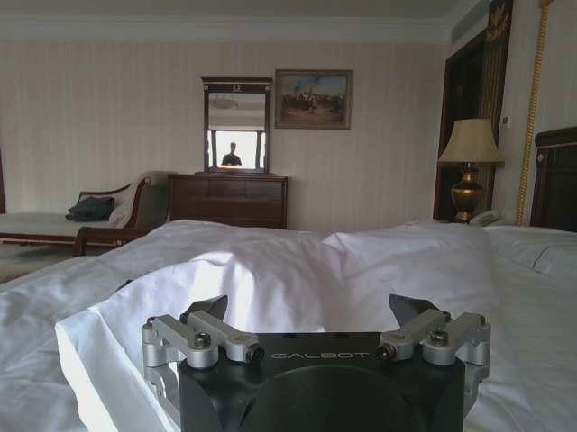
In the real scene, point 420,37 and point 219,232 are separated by 3.2 m, point to point.
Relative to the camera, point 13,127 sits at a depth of 4.0 m.
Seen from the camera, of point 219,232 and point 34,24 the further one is point 34,24.
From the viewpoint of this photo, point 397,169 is 3.8 m away.
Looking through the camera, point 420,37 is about 3.6 m away.
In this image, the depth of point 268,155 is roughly 3.8 m.
